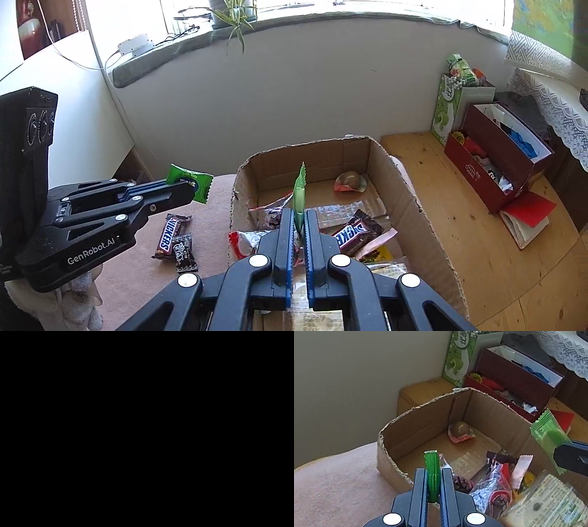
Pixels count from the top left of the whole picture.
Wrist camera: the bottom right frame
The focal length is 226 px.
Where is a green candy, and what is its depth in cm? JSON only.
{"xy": [431, 466], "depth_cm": 11.3}
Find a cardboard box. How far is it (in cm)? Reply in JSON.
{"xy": [417, 423], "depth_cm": 26.5}
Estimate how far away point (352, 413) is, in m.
0.741
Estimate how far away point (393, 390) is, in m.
0.819
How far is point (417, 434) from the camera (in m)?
0.276
